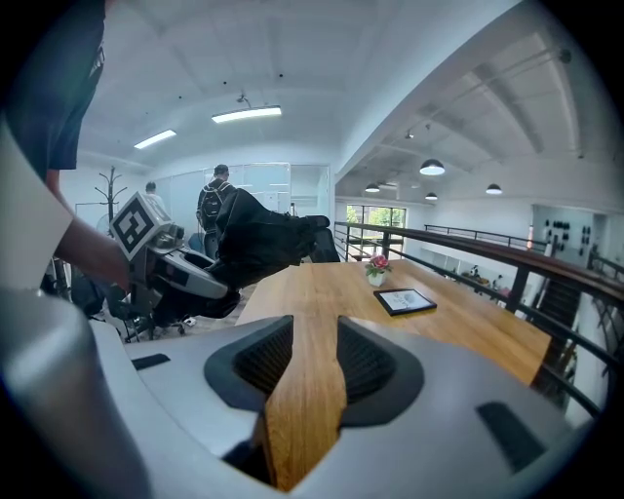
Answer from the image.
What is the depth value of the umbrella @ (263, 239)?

The camera is 0.2 m from the umbrella @ (263, 239).

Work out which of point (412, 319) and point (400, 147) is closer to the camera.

The closer one is point (412, 319).

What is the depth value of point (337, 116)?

Somewhere near 2.8 m.

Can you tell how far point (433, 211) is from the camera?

The camera is 5.9 m from point (433, 211).

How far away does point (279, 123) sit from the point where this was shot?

Approximately 2.8 m.

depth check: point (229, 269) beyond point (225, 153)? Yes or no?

no

